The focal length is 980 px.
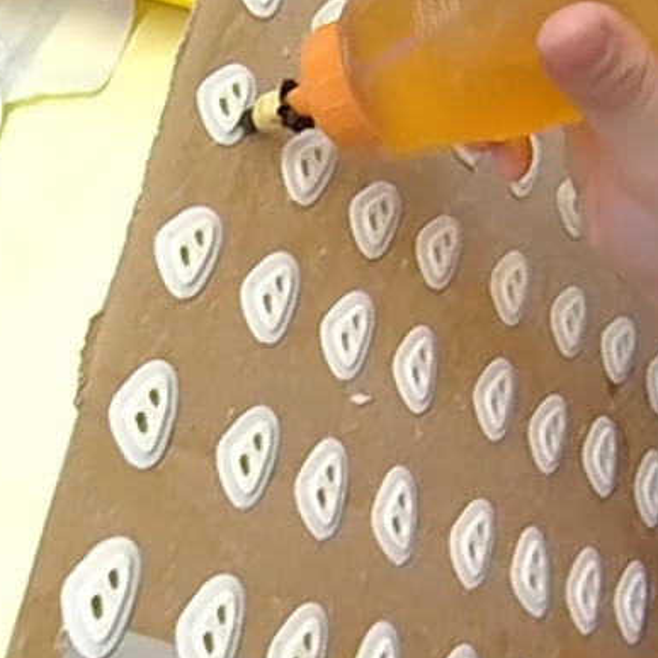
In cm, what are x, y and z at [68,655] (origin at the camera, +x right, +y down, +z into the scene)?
(-5.9, 7.3, 22.8)

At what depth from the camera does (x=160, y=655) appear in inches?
9.50

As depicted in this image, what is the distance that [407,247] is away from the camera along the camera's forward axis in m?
0.309

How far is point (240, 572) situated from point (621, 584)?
15.4 cm

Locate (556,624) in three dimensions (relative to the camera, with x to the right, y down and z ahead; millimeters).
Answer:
(72, 94, 326)

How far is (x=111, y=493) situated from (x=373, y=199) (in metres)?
0.120

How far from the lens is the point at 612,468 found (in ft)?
1.143

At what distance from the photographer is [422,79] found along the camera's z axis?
22.4 cm

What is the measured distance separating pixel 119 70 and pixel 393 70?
0.238 metres

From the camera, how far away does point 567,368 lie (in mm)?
345

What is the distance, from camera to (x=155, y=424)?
0.814ft

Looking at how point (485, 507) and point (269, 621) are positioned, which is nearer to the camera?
point (269, 621)

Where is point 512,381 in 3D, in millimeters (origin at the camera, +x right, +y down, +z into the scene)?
(59, 16, 324)

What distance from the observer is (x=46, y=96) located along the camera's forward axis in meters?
0.426

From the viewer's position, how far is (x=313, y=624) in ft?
0.877

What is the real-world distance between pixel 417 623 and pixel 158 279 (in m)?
0.125

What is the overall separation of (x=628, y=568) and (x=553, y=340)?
0.274ft

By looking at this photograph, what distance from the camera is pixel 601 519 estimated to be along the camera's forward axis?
0.346 m

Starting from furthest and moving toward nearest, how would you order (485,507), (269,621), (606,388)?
(606,388) > (485,507) > (269,621)

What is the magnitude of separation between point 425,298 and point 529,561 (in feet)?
0.294

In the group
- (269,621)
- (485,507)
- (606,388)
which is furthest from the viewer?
(606,388)
